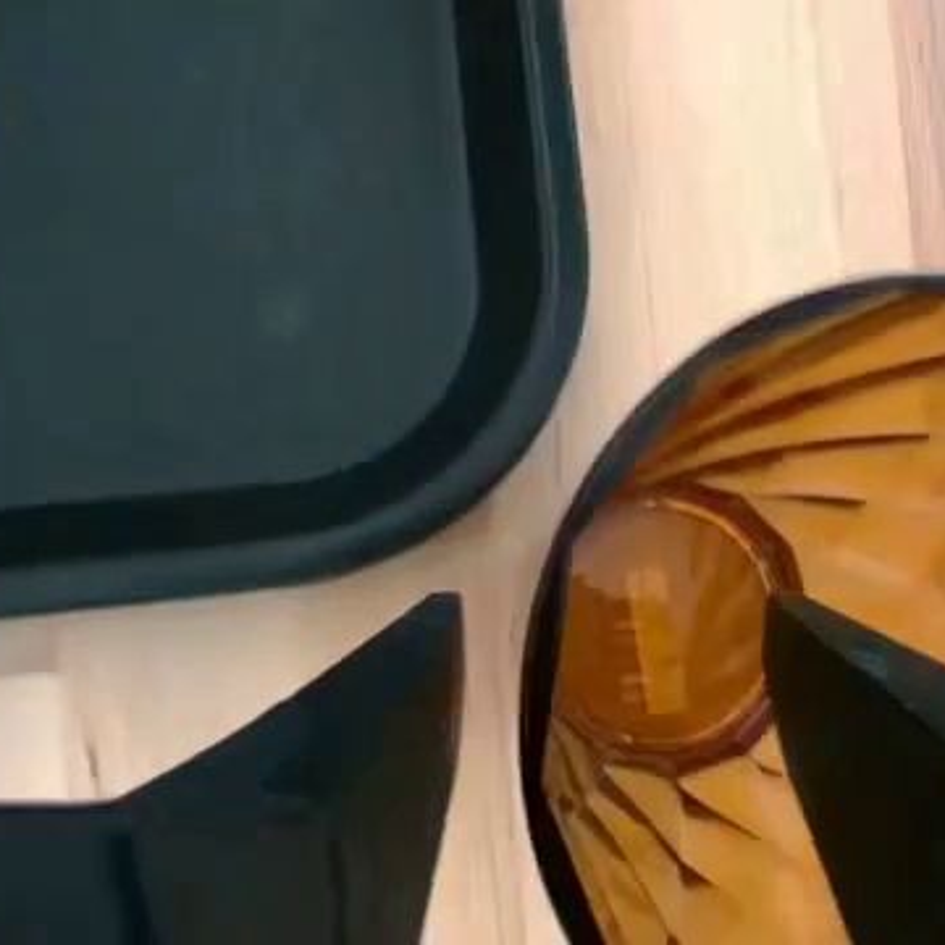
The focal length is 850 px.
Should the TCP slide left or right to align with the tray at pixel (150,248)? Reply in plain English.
Confirmed: left.

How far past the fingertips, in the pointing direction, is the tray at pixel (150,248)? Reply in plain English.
It's 10.0 cm.

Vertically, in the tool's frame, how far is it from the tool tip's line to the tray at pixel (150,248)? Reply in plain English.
I'd say 3.8 cm up.

